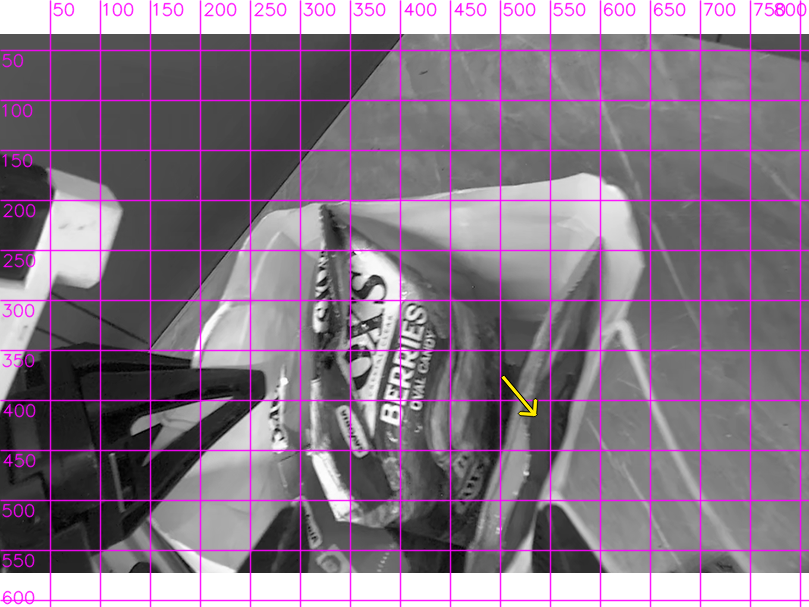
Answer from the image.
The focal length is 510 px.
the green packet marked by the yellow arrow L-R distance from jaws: right by 5.6 cm
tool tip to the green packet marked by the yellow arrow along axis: 11.3 cm
